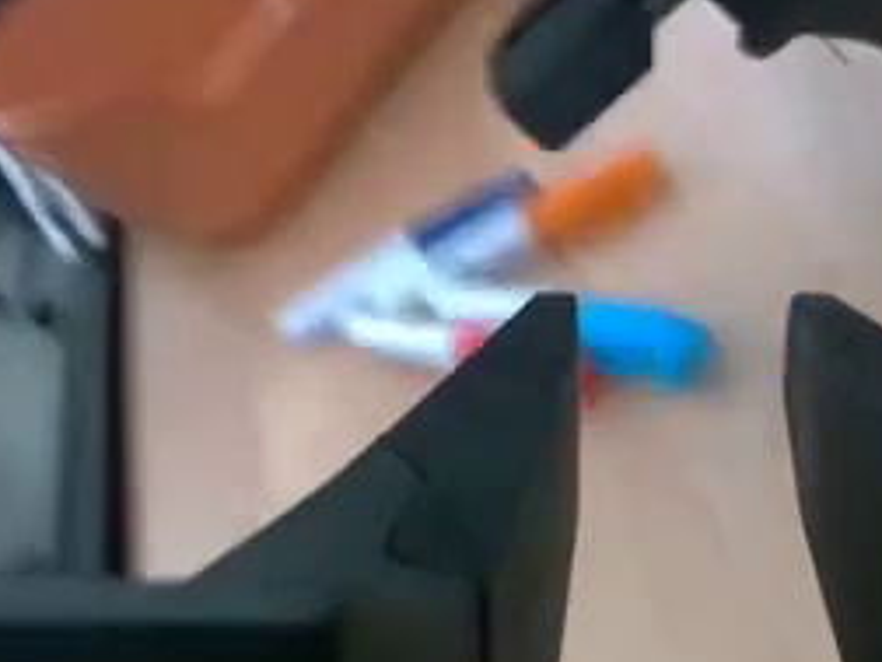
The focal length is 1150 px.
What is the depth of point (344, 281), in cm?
31.4
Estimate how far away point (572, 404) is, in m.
0.093
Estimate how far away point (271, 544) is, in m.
0.062
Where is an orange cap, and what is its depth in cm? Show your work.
Location: (575, 211)
Opposite edges: (532, 229), (665, 173)
Size in the image = sqrt((665 - 532)**2 + (229 - 173)**2) = 144 px
Actual size ~ 3.6 cm
Depth = focal length * actual size / size in the image = 1150 * 3.6 / 144 = 28.8 cm
